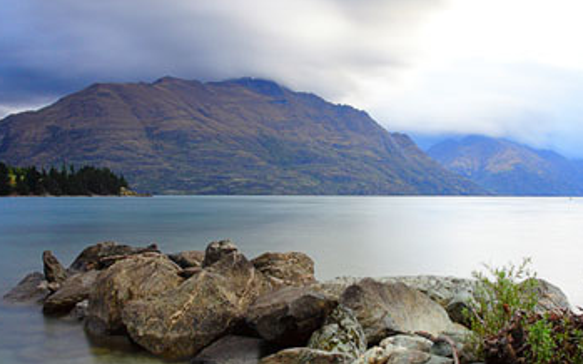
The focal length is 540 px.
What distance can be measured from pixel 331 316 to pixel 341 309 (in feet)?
0.88

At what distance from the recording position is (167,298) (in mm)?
14007

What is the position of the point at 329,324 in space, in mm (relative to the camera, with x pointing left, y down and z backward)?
(-849, 3164, -11494)

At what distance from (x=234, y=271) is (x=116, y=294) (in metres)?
3.53

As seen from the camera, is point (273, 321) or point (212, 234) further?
point (212, 234)

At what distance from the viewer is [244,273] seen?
1486 cm

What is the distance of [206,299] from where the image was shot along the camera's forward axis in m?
13.7

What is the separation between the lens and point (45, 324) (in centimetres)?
1702

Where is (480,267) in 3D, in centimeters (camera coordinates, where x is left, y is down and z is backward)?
(-1156, 542, -3207)

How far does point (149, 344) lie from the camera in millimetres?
13192

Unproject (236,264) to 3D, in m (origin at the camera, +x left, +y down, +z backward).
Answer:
(1.50, 2.39, -14.97)

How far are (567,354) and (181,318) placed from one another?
9.31 m

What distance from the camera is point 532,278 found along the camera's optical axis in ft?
26.9

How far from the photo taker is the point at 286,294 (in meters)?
12.7

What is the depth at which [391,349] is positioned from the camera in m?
10.4

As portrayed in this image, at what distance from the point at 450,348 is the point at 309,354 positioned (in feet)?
9.24

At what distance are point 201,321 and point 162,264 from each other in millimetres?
3498

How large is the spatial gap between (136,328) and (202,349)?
1.95 meters

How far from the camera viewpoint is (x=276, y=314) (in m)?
12.1
